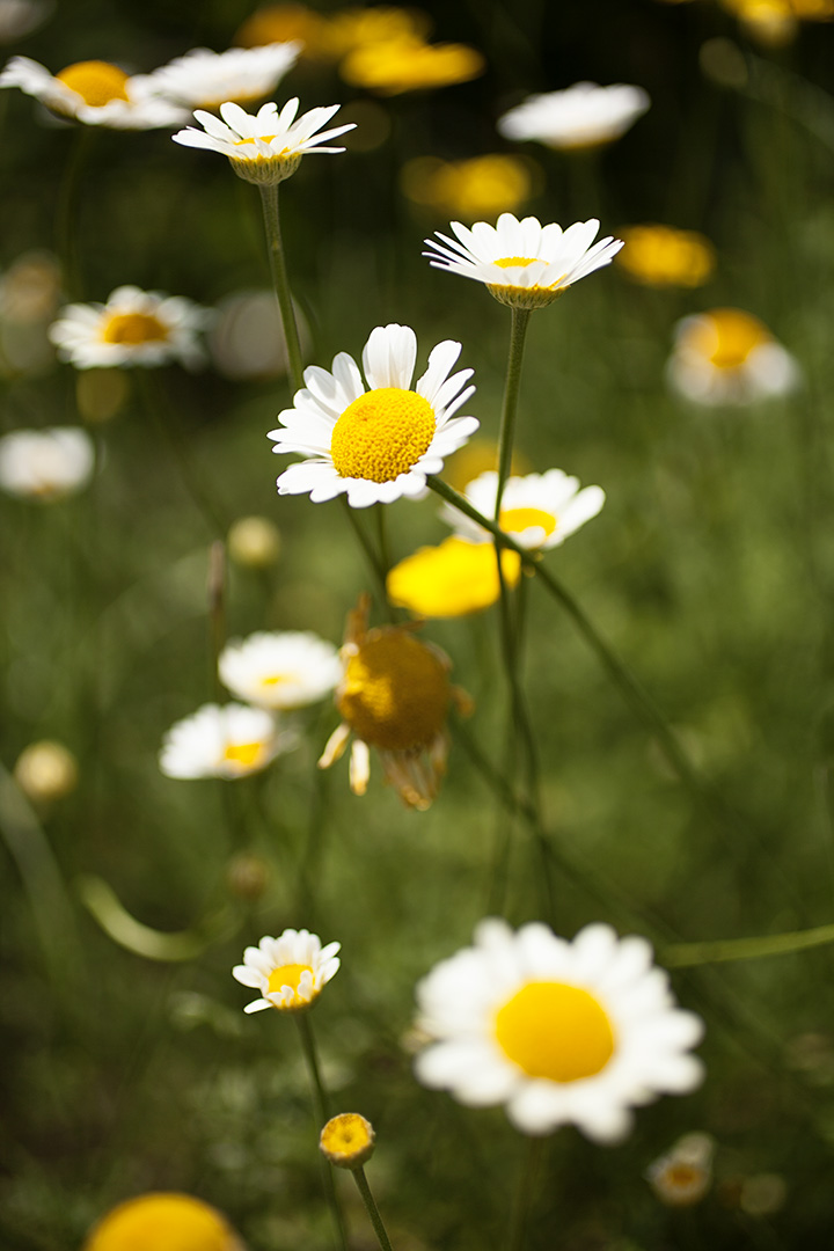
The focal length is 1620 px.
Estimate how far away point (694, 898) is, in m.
0.384
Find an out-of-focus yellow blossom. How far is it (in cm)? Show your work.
Position in the image: (410, 65)
Endpoints: (339, 68), (485, 63)
Size in the image = sqrt((485 - 339)^2 + (68 - 63)^2) = 146 px
True size: about 3.6 cm
Distance from the camera = focal length * true size / size in the image = 1620 * 3.6 / 146 = 39.9 cm
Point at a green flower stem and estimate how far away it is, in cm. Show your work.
Position in the image: (282, 283)
Endpoints: (266, 188), (299, 388)
Size in the image = sqrt((299 - 266)^2 + (388 - 188)^2) = 203 px
True size: about 2.8 cm
Distance from the camera = focal length * true size / size in the image = 1620 * 2.8 / 203 = 22.3 cm
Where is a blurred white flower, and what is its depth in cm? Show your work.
Position in the image: (131, 330)
Endpoints: (49, 335), (207, 324)
Size in the image = sqrt((207 - 49)^2 + (335 - 324)^2) = 158 px
True size: about 3.1 cm
Distance from the camera = focal length * true size / size in the image = 1620 * 3.1 / 158 = 31.8 cm
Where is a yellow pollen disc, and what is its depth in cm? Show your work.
Position in the image: (555, 1032)
Endpoints: (498, 1014), (613, 1050)
Size in the image = sqrt((613 - 498)^2 + (1050 - 1014)^2) = 121 px
True size: about 1.8 cm
Distance from the camera = focal length * true size / size in the image = 1620 * 1.8 / 121 = 24.1 cm
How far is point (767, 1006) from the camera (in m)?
0.348
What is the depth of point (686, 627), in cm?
44.2
